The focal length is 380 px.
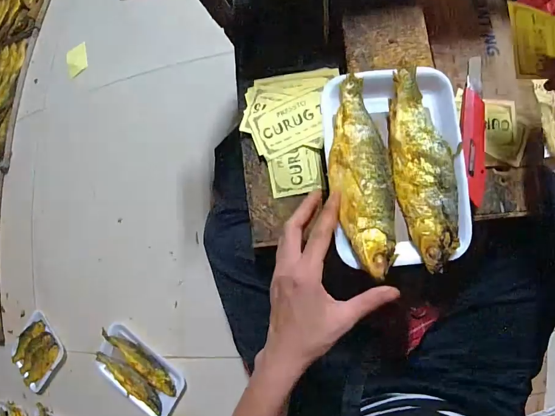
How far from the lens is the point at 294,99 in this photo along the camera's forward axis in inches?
16.43

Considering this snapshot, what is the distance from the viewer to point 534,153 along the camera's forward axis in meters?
0.385

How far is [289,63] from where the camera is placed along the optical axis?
16.81 inches

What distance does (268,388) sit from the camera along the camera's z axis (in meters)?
0.298

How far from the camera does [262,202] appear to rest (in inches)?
16.52

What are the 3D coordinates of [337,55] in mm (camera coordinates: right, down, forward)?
(65, -183, 416)

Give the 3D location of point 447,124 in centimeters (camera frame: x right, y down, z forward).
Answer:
(15.8, -8.4, 32.4)

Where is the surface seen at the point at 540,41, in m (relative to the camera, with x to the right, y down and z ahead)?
(0.245, -0.178, 0.275)

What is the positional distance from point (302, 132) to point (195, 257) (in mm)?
352

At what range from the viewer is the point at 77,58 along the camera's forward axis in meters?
0.777

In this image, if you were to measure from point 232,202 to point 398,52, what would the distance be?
27.4cm

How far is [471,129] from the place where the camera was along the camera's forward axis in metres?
0.363

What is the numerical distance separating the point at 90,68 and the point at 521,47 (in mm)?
886

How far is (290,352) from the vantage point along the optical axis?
300mm

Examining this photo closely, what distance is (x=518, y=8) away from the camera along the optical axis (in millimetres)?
259
